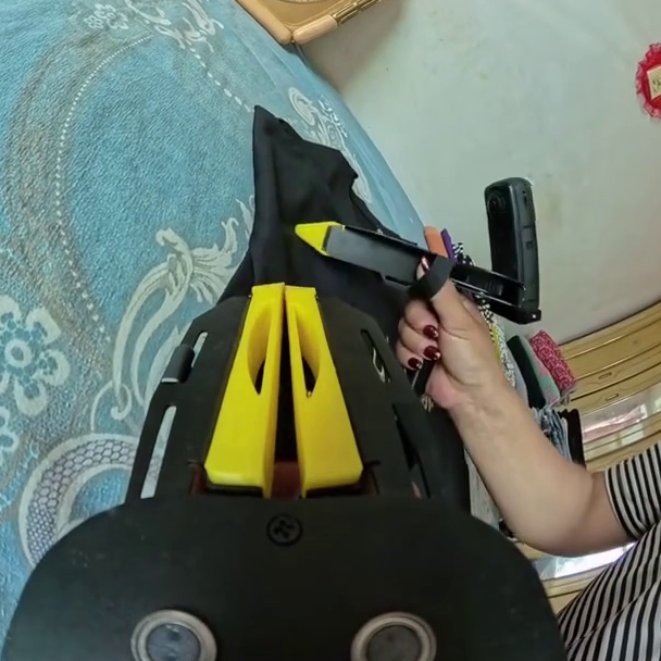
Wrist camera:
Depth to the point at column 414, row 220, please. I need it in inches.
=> 41 in
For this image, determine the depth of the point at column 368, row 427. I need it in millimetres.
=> 76 mm
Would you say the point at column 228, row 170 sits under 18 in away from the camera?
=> yes
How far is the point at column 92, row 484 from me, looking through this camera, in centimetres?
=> 10 cm
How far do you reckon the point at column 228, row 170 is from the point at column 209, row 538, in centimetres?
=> 28 cm
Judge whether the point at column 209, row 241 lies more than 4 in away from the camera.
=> yes
